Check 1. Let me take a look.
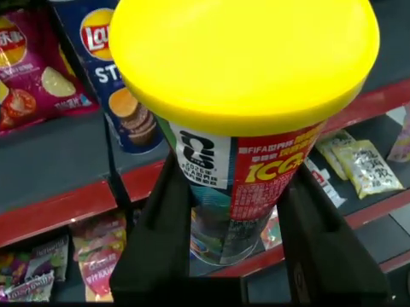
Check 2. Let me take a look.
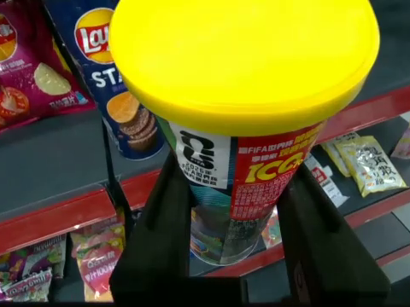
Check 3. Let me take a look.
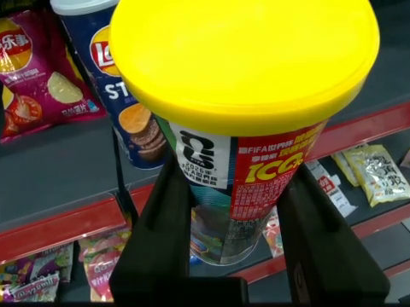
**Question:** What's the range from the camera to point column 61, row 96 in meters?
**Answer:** about 0.415 m

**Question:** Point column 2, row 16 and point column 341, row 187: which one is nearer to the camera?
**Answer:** point column 2, row 16

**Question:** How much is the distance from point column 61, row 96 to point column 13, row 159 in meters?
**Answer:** about 0.114 m

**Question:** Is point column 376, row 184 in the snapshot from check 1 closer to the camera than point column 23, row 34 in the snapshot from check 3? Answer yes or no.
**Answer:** no

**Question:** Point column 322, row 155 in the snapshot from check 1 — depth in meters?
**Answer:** about 0.851 m

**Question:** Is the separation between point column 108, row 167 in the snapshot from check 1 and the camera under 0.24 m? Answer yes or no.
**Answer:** no

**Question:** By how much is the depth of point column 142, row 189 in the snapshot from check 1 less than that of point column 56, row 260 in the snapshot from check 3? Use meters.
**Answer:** 0.353 m

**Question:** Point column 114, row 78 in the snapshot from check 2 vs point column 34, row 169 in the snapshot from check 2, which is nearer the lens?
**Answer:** point column 114, row 78 in the snapshot from check 2

